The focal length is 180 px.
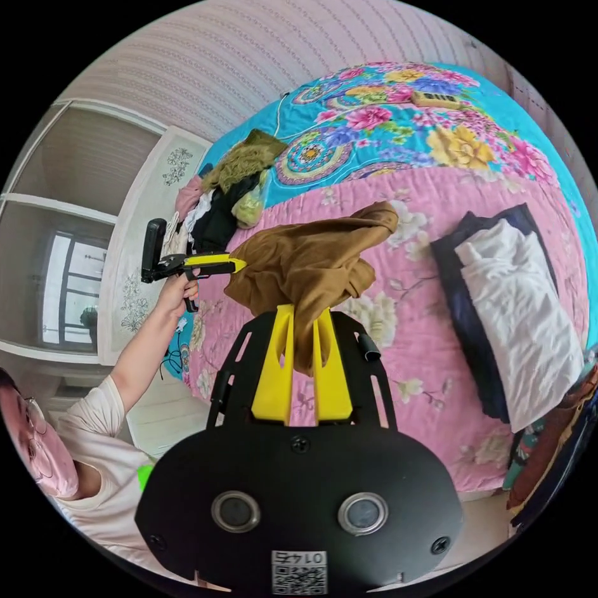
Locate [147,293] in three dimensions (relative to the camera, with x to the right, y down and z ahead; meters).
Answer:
(-1.103, -0.049, 1.023)

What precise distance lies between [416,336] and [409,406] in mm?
164

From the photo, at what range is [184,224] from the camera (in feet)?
2.91

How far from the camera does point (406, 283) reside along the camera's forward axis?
36.6 cm

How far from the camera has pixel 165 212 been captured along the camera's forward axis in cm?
109.7

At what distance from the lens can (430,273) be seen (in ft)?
1.10

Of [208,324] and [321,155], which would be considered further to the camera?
[208,324]

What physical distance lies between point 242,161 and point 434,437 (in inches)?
43.96

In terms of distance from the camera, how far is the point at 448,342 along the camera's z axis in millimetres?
302

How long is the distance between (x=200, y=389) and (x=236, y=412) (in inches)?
37.64

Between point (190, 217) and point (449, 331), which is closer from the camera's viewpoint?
point (449, 331)

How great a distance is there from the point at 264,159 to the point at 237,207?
10.07 inches

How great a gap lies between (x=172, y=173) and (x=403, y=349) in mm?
1933

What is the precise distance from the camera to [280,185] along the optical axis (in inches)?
24.90

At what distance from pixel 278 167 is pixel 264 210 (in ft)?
0.71

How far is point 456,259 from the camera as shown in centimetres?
29.4

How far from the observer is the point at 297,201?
57.4cm

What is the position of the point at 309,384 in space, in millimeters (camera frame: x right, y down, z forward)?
(28, 240, 466)

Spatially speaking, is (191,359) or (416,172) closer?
(416,172)

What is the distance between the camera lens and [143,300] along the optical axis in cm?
99.4

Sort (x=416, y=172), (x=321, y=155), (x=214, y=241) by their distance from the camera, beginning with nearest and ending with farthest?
(x=416, y=172) → (x=321, y=155) → (x=214, y=241)

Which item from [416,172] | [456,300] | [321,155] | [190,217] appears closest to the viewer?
[456,300]

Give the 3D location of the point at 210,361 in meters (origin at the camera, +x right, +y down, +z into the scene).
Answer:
(-0.395, 0.274, 0.710)
